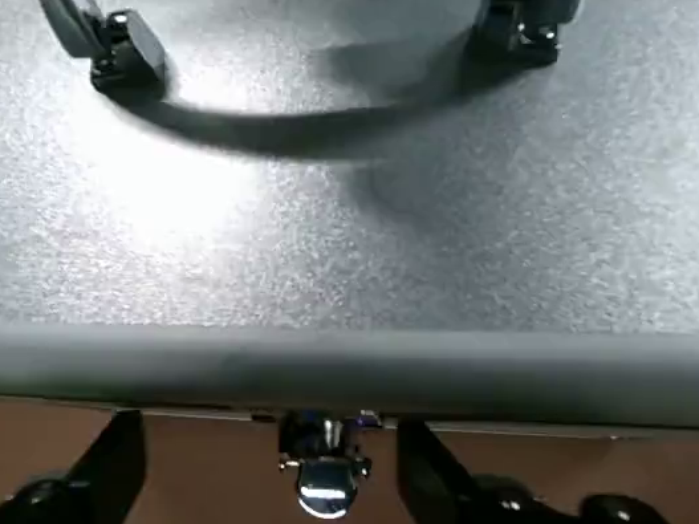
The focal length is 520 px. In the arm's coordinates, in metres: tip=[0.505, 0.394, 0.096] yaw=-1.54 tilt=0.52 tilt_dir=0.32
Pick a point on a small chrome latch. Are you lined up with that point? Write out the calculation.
Small chrome latch: pixel (326, 478)
Spot straight below the gripper: (276, 422)
Error right in the image ≈ 0.017 m
Error up in the image ≈ -0.016 m
Image right, in the arm's axes = (cos(yaw), sin(yaw)) = (cos(-1.54), sin(-1.54)) = (0.031, -1.000)
Image up, in the arm's axes = (-sin(yaw), cos(yaw)) = (1.000, 0.031)
Move = error right × image right + error up × image up = 0.017 × (0.031, -1.000) + (-0.016) × (1.000, 0.031) = (-0.015, -0.017) m
New position = tip + move = (0.505, 0.394) + (-0.015, -0.017) = (0.490, 0.377) m
Length of the move = √((-0.015)² + (-0.017)²) = 0.023 m
Lined up (within 0.02 m)? 0.023 ≥ 0.02, so no
